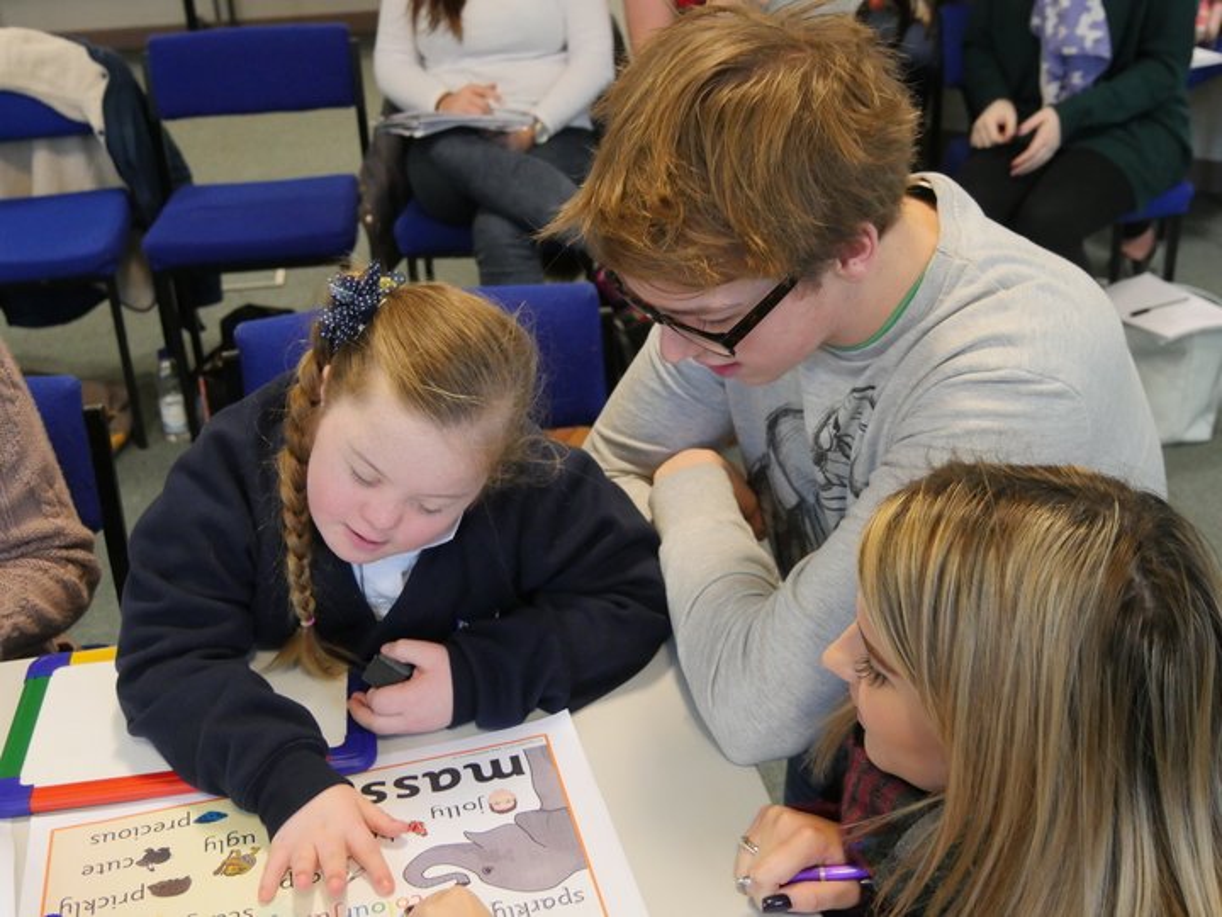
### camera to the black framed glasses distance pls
approx. 1.56 m

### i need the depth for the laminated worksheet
approx. 1.46 m

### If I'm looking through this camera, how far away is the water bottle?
approx. 3.40 m

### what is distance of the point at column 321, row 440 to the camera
approx. 1.61 m

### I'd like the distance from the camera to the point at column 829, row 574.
approx. 1.53 m

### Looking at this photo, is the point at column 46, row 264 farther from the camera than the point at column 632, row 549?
yes

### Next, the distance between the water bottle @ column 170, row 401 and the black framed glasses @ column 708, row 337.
approx. 2.02 m

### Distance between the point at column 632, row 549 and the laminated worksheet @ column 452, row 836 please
approx. 0.36 m

